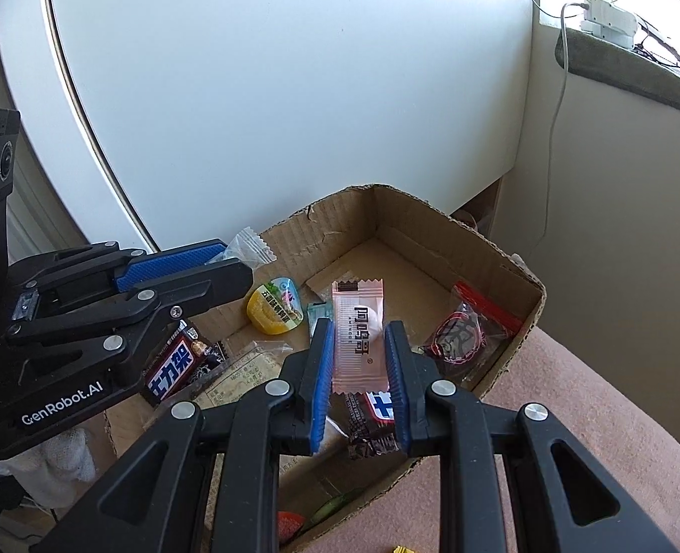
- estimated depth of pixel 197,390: 17.2 centimeters.
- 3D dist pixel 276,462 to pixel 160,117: 20.8 centimeters.
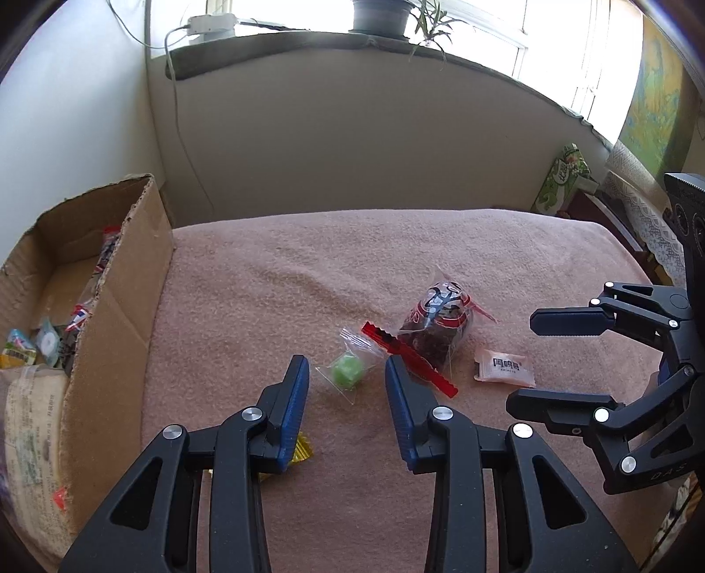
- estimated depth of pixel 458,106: 50.7 centimeters.
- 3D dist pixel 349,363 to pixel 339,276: 6.5 centimeters.
